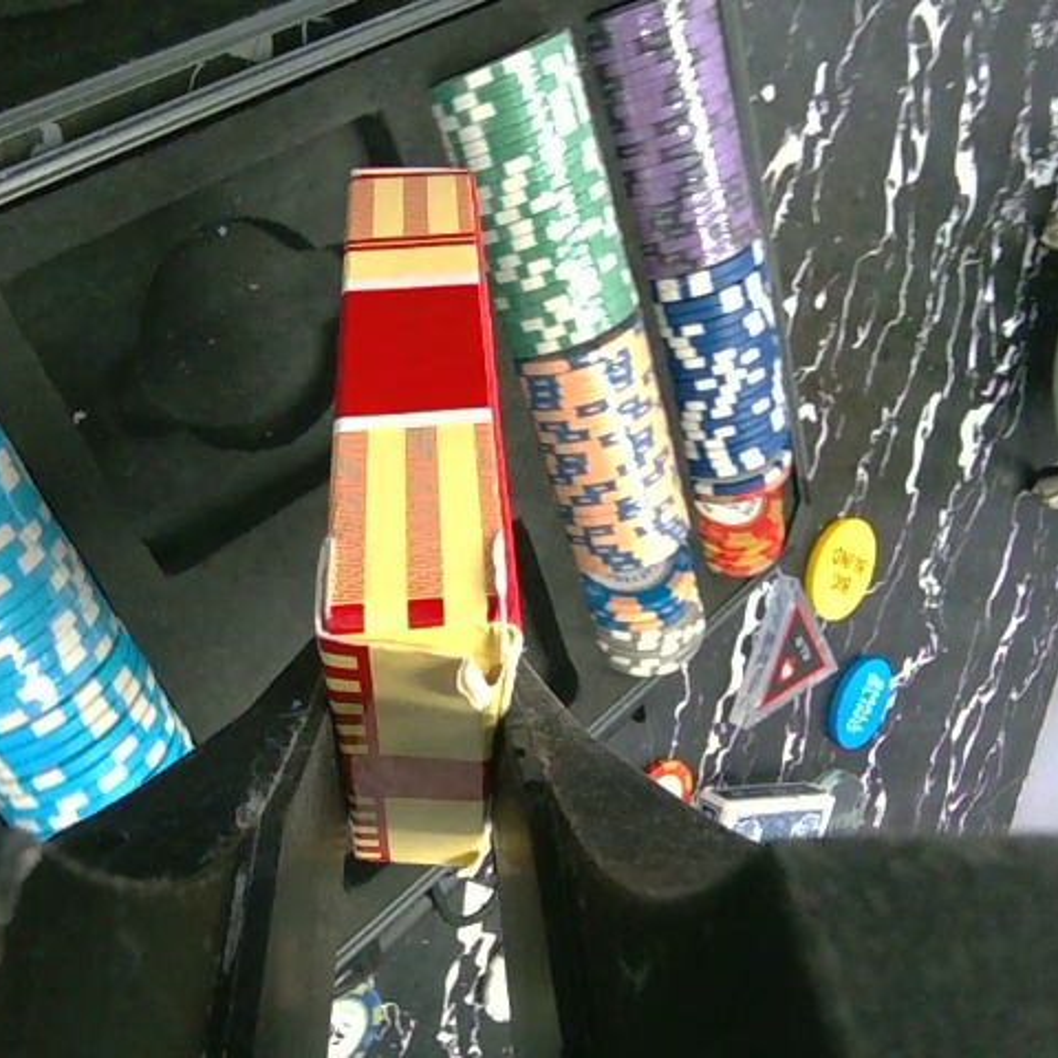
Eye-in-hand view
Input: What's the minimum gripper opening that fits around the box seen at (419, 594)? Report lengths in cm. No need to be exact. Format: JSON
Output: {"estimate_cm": 2}
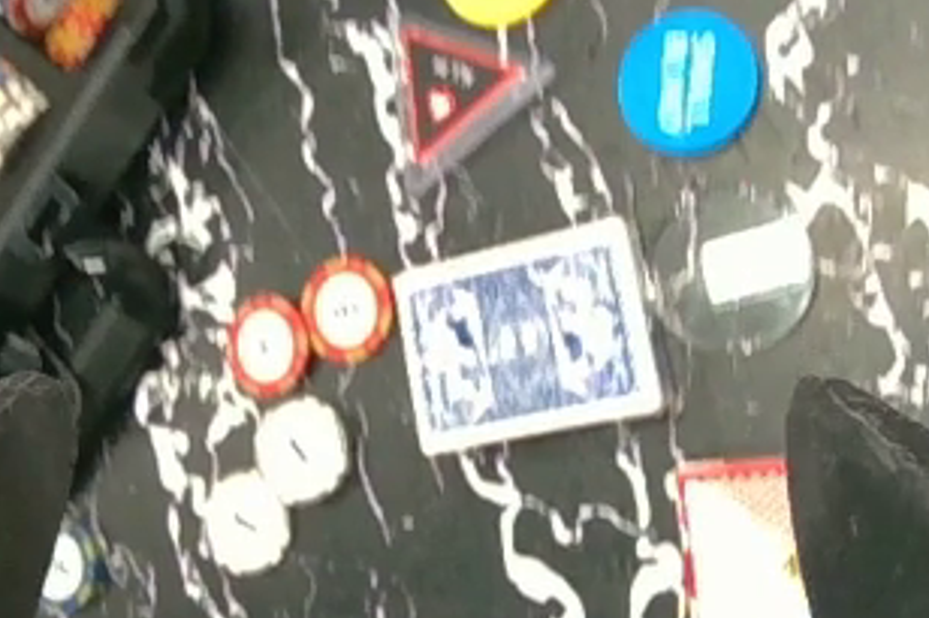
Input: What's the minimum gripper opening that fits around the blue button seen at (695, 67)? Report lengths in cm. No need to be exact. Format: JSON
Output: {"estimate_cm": 5}
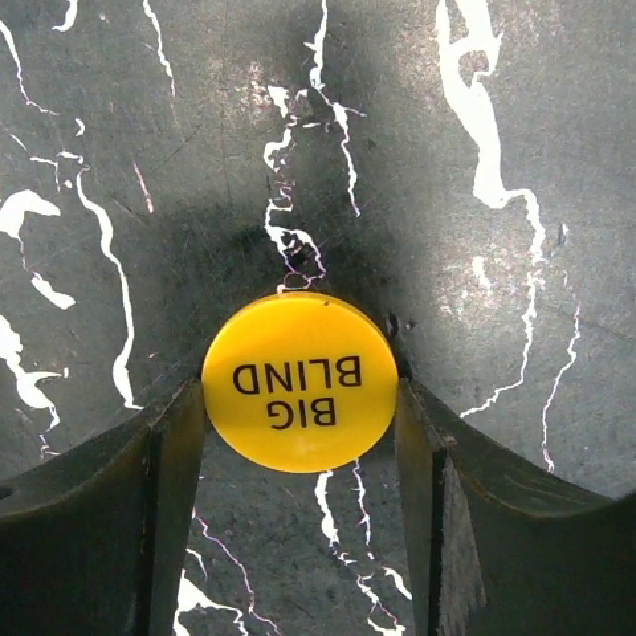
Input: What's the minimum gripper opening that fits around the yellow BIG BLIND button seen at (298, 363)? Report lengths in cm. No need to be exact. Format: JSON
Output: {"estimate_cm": 5}
